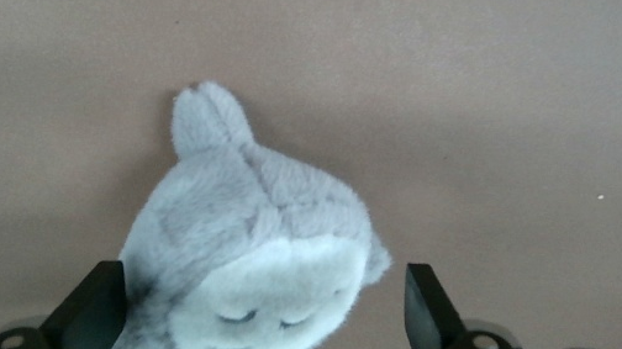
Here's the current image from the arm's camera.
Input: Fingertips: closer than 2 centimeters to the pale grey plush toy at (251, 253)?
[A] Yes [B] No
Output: B
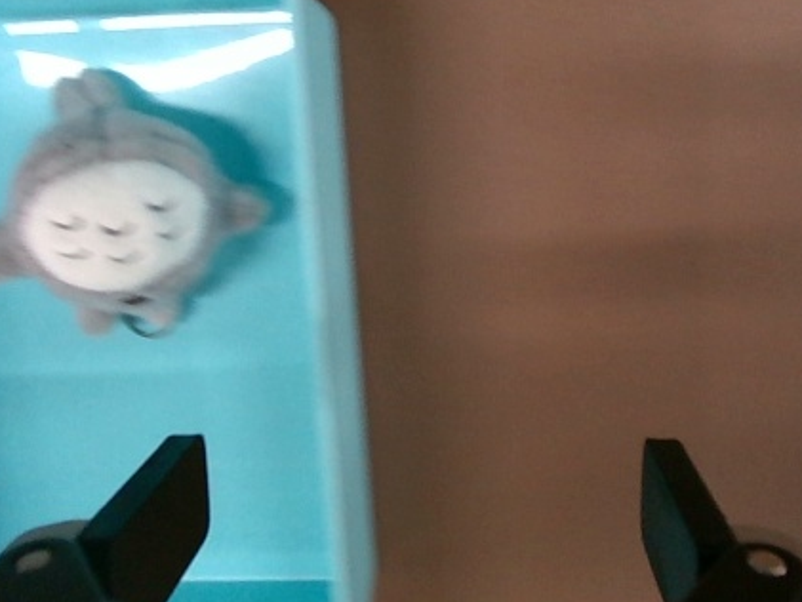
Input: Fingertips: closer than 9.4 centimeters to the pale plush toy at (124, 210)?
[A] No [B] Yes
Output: A
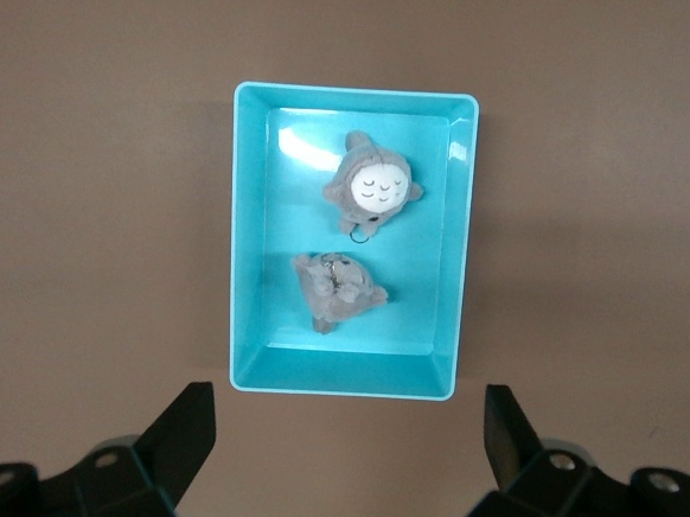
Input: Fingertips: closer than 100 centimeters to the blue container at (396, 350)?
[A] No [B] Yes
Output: B
